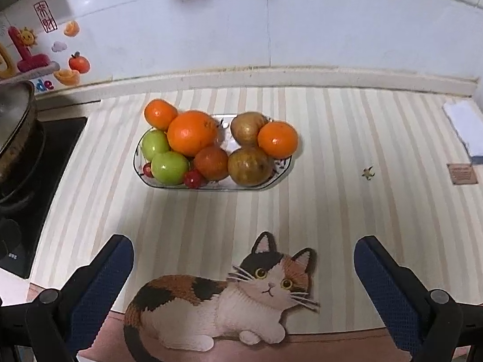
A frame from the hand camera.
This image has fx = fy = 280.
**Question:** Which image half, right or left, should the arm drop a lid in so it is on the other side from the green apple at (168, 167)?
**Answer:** right

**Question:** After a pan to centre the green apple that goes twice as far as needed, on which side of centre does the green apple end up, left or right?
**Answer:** right

